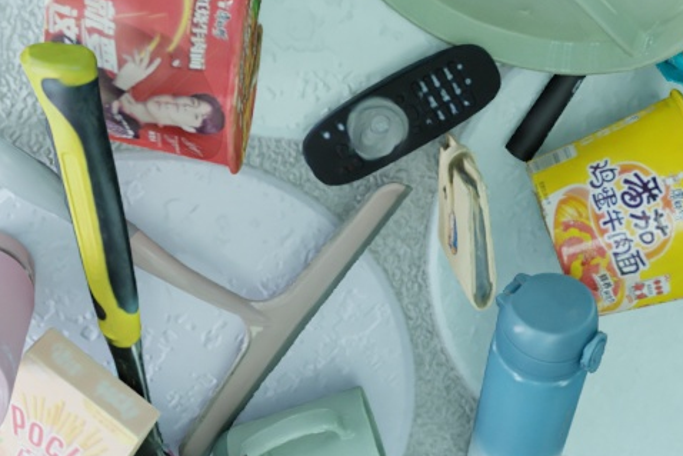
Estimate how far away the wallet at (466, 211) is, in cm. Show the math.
Edges: (450, 133), (473, 308)
Actual size: about 11.1 cm
Apparent size = sqrt((473 - 450)^2 + (308 - 133)^2) = 177 px
Focal length: about 1310 px
Depth = focal length * actual size / apparent size = 1310 * 11.1 / 177 = 82.2 cm
